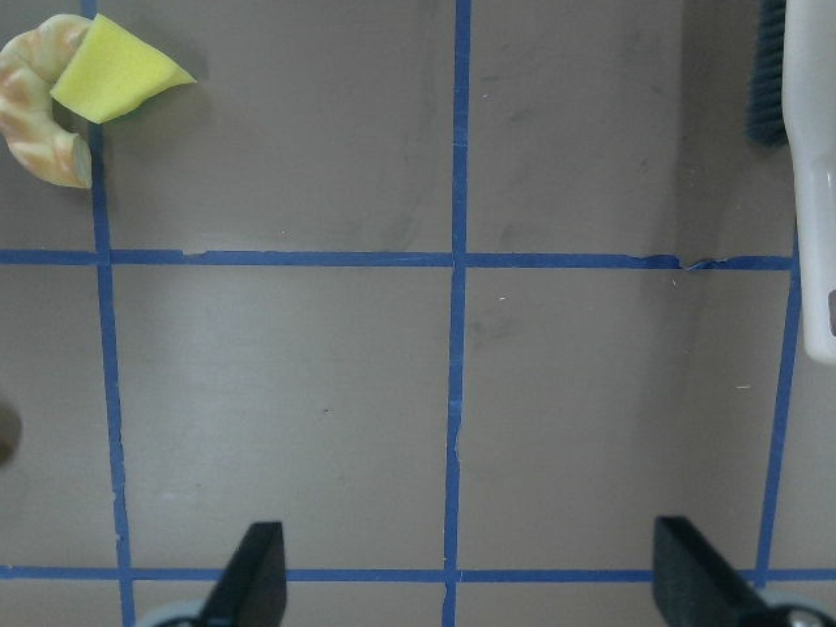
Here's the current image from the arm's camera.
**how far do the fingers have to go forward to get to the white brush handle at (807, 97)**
204 mm

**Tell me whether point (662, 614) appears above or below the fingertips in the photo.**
below

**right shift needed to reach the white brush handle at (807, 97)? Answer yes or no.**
yes

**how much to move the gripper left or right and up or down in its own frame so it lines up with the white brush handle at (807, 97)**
right by 213 mm, then up by 166 mm

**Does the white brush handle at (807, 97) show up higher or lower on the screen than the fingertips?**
higher

